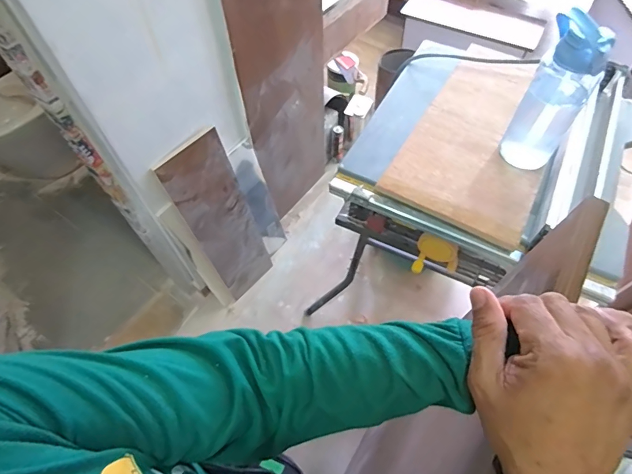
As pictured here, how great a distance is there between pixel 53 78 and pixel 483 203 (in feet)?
2.954

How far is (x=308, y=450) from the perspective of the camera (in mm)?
1294

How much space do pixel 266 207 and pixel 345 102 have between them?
735 mm

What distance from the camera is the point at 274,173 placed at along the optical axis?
5.181 feet

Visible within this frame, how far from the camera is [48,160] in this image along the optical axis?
2072 mm

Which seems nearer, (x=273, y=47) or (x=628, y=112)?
(x=628, y=112)

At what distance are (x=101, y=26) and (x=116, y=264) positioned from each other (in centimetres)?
128.9

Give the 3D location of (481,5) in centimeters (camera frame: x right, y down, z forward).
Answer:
(92.2, -128.6, 219.3)

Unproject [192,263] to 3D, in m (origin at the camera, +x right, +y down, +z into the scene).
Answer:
(-0.434, 0.092, 1.411)

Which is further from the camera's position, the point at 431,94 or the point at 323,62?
the point at 323,62

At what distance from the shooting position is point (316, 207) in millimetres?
1859

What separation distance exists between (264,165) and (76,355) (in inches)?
49.88

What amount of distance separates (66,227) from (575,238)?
6.929 ft

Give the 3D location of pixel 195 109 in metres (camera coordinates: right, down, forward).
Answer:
(-0.327, -0.346, 1.093)

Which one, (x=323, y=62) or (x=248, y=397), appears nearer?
(x=248, y=397)

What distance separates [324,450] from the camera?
129.7 centimetres

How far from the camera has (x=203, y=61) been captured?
103.6 centimetres

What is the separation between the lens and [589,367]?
24.3cm

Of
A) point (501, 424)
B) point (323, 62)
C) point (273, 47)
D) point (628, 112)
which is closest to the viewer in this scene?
point (501, 424)

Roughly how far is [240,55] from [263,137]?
332 mm

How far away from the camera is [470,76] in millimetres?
1019

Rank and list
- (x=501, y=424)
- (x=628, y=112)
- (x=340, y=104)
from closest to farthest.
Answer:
(x=501, y=424) < (x=628, y=112) < (x=340, y=104)

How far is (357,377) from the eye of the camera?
0.338m
